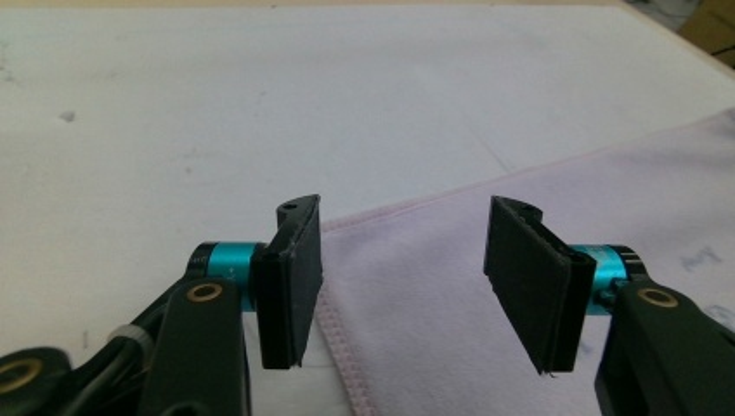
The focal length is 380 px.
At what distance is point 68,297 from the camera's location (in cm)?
11.5

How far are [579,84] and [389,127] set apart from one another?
176mm

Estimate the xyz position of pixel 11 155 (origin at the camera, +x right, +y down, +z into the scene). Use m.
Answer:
(-0.135, -0.020, 0.141)

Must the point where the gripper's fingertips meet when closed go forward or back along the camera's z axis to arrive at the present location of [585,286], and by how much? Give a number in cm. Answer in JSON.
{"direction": "back", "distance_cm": 4.4}

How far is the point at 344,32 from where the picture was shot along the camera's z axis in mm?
253

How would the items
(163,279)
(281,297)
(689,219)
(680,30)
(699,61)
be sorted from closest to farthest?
(281,297), (163,279), (689,219), (699,61), (680,30)

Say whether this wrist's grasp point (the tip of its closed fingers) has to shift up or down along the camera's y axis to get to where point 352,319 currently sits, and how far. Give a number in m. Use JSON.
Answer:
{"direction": "down", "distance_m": 0.031}

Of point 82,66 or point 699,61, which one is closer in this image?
point 82,66

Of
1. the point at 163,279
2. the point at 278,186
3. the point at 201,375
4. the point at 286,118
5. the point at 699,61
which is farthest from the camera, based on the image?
the point at 699,61

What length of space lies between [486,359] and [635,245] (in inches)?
4.36

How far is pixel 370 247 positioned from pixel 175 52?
15.2 cm

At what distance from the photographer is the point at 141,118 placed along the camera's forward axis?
0.548 feet

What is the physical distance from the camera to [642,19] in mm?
415

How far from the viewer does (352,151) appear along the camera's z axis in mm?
182

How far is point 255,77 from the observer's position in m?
0.202

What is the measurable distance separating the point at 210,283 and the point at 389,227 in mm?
97

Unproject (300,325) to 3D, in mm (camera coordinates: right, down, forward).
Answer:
(-14, 24, 78)

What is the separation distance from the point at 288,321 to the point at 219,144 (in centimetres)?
11.9

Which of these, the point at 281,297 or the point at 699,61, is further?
the point at 699,61

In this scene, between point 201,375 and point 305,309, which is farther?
point 305,309

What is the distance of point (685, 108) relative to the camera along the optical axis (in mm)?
297

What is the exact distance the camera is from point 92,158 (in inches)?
5.83

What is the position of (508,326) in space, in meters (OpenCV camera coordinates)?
(0.053, 0.045, 0.141)

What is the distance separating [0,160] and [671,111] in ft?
1.321

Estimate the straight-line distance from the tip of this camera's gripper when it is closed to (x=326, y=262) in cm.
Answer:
4.0

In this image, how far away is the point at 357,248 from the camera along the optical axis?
0.488ft

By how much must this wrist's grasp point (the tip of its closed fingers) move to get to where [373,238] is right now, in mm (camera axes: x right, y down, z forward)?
(-7, 5, 40)
